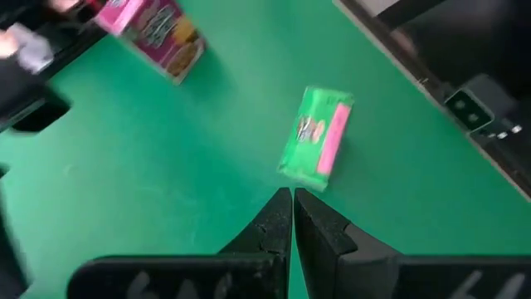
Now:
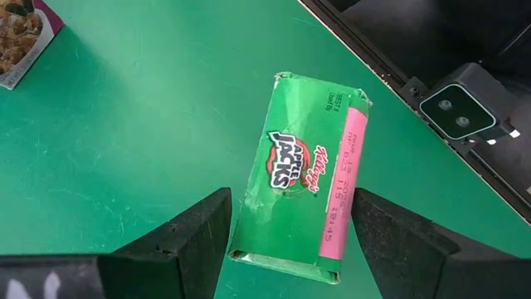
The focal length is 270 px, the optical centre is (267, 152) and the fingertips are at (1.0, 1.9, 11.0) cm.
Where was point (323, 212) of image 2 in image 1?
[319, 152]
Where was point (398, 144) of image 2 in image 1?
[424, 132]
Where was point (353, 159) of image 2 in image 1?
[338, 128]
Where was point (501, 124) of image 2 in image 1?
[503, 121]
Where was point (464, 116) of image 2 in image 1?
[473, 114]
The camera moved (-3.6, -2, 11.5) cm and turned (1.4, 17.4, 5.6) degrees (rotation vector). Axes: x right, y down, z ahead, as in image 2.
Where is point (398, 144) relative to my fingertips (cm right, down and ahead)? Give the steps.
Same point in image 1: (424, 132)
Lens distortion: small
Corrected for the turn = (424, 132) rotated by (-1.4, -17.4, -5.6) degrees = (326, 131)
Disparity in x = 326 - 398 = -72 px
Pixels from centre = 326 - 267 = 59 px
Depth = (focal length * move right - pixels from centre * move ahead) / disparity = (270 * (-3.6) - 59 * 11.5) / (-72) = (-972 - 678.5) / (-72) = -1650.5 / (-72) = 22.9 cm
Right of the camera = (x - centre x) * depth / focal length = (398 - 267) * 22.9 / 270 = 11.1 cm
Down from the camera = (y - centre y) * depth / focal length = (144 - 152) * 22.9 / 270 = -0.7 cm
Offset = (right, down, depth) - fingertips = (11.1, -0.7, 22.9) - (1.0, 1.9, 11.0) = (10.1, -2.6, 11.9) cm
Between the fingers? no
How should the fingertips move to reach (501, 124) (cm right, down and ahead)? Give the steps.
Same point in image 1: (503, 121)
Lens distortion: small
Corrected for the turn = (503, 121) rotated by (-1.4, -17.4, -5.6) degrees = (383, 117)
Disparity in x = 383 - 501 = -118 px
Pixels from centre = 383 - 267 = 116 px
Depth = (focal length * move right - pixels from centre * move ahead) / disparity = (270 * (-3.6) - 116 * 11.5) / (-118) = (-972 - 1334) / (-118) = -2306 / (-118) = 19.5 cm
Right of the camera ≈ 17.2 cm
Down from the camera ≈ -2.0 cm
Offset = (right, down, depth) - fingertips = (17.2, -2.0, 19.5) - (1.0, 1.9, 11.0) = (16.2, -3.9, 8.5) cm
Between the fingers? no
